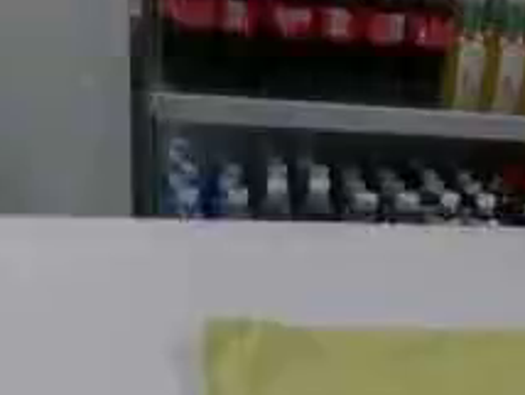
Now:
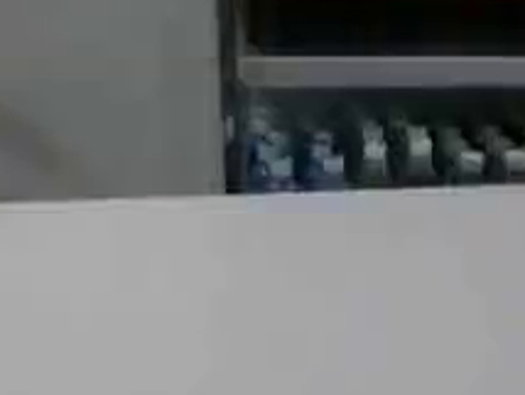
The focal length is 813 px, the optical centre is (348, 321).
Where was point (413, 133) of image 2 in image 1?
[315, 172]
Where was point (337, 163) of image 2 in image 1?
[242, 194]
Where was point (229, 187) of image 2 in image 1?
[139, 212]
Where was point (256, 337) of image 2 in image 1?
[84, 328]
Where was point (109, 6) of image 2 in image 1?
[38, 32]
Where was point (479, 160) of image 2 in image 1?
[373, 200]
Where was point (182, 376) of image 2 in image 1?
[18, 353]
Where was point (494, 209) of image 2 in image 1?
[313, 241]
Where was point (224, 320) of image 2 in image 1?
[62, 314]
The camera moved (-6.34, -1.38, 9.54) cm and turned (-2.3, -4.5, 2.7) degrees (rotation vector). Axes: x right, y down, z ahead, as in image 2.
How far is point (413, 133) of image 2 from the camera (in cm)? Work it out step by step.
In image 1: (315, 172)
Lens distortion: small
Corrected for the turn = (315, 172) rotated by (2.3, 4.5, -2.7) degrees = (371, 138)
Disparity in x = 371 − 413 = -42 px
Pixels from centre = 371 − 348 = 23 px
Depth = (focal length × move right − pixels from centre × move ahead) / disparity = (813 × (-6.34) − 23 × 9.54) / (-42) = (-5154.42 − 219.42) / (-42) = -5373.84 / (-42) = 127.9 cm
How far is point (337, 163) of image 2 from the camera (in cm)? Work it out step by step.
In image 1: (242, 194)
Lens distortion: small
Corrected for the turn = (242, 194) rotated by (2.3, 4.5, -2.7) degrees = (299, 165)
Disparity in x = 299 − 337 = -38 px
Pixels from centre = 299 − 348 = -49 px
Depth = (focal length × move right − pixels from centre × move ahead) / disparity = (813 × (-6.34) − (-49) × 9.54) / (-38) = (-5154.42 − (-467.46)) / (-38) = -4686.96 / (-38) = 123.3 cm
